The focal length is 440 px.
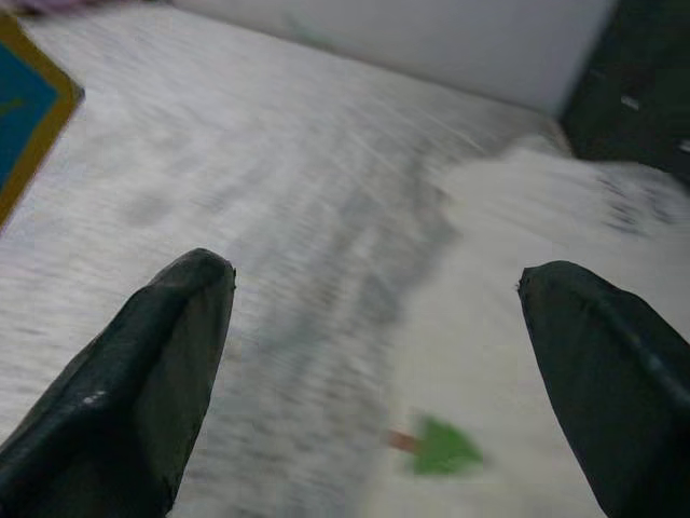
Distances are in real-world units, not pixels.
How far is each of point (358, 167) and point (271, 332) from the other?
1.322 ft

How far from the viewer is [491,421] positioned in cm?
25.4

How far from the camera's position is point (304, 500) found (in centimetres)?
31.2

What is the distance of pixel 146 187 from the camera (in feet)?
1.889

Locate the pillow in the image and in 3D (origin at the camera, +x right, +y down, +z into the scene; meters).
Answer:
(539, 236), at (0.169, -0.015, 0.377)

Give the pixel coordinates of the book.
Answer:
[26,101]

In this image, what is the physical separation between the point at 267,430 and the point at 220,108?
2.161ft

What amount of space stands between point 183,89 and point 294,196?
1.383 ft

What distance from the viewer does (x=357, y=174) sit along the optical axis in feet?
2.386

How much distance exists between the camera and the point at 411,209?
67.0 centimetres

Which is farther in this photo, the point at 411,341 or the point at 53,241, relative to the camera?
the point at 53,241

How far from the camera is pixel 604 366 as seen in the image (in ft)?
0.239

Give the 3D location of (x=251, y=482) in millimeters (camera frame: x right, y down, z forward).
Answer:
(-66, 163, 313)

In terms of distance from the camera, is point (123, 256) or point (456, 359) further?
point (123, 256)

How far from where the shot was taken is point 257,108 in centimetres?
86.2

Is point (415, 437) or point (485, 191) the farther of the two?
point (485, 191)

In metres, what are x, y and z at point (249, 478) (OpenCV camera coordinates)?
(-0.068, 0.161, 0.316)

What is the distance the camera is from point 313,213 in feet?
1.996

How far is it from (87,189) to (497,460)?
1.782ft
